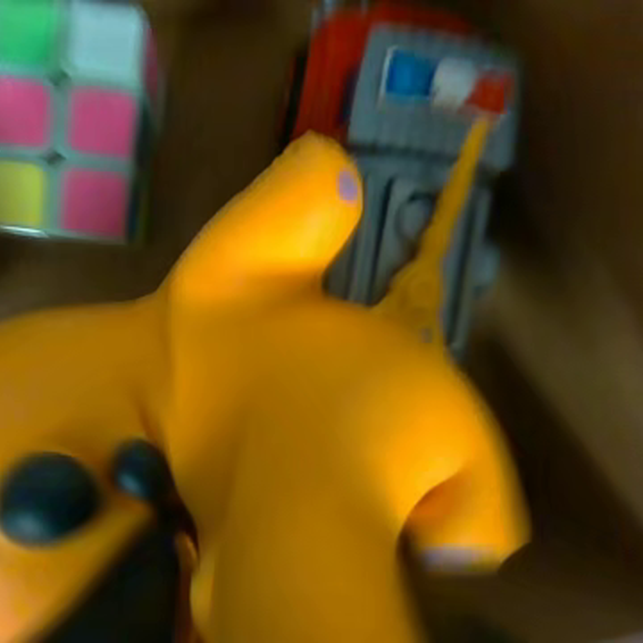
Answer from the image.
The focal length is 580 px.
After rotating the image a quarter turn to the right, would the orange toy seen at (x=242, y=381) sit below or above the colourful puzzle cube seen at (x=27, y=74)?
Below
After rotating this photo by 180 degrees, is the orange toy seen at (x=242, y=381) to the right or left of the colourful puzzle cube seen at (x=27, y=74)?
Left
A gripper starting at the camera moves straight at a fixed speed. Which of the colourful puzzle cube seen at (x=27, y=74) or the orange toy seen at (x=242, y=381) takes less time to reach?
The orange toy
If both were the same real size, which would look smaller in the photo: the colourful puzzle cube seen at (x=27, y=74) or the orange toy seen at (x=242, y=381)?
The colourful puzzle cube
